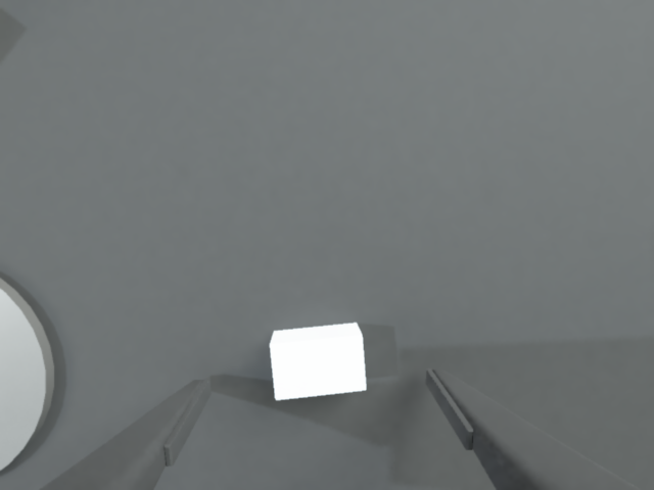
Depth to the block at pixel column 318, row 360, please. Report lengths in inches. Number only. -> 4.5
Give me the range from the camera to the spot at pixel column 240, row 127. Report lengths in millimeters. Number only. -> 119
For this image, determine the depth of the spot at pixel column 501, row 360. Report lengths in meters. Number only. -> 0.133
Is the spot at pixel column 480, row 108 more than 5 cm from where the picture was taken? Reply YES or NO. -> YES
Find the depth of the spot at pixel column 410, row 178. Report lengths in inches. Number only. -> 4.9
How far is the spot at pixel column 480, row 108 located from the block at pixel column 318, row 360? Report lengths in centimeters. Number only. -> 11.3
